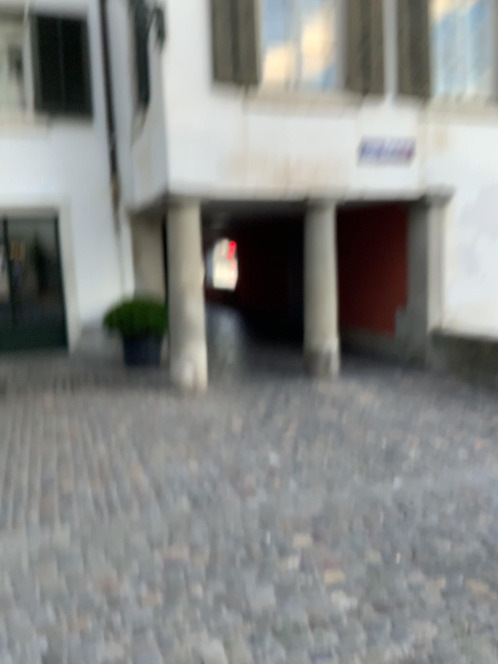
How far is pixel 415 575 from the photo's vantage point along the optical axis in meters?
2.43

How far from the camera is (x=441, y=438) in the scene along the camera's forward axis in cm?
425

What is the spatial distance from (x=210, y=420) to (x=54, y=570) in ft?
7.45

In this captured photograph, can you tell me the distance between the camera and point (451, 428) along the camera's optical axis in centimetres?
450

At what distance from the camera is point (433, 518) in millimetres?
2953

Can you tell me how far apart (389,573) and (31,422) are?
10.2 ft

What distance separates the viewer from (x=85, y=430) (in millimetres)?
4297

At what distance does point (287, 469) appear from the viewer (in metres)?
3.61

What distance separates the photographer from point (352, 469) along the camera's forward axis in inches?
142

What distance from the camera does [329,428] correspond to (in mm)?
4484

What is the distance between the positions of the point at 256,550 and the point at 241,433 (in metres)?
1.72

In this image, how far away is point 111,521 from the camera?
2.90 m

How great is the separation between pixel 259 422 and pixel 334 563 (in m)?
2.10

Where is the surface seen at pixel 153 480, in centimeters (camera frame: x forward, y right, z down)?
(342, -58, 95)

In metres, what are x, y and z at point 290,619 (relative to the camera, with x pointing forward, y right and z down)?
(2.14, 0.16, 1.13)

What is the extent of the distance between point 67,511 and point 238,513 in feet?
3.05

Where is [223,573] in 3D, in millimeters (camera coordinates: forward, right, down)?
(2432, -108, 1084)
